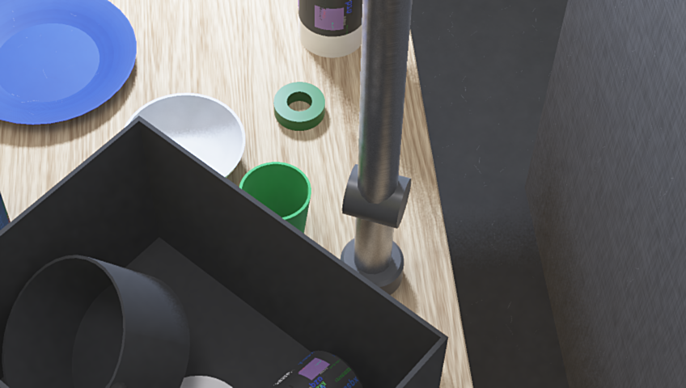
From the camera's point of view, which is nearer: the surface at 89,302 or the surface at 178,18?
The surface at 89,302.

Relative to the camera, is the surface at 608,14 nearer than the surface at 123,262? Return a boolean.
False

depth from camera for the surface at 180,276
Approximately 1.48 metres.

Guess how far the surface at 260,278 is from the lens.
Approximately 1.39 metres.

quick q: the surface at 362,271 under 0.7 metres from the cam? Return a boolean.
False

Calculate the distance from the surface at 123,262 to the surface at 362,271.
Approximately 0.27 metres.

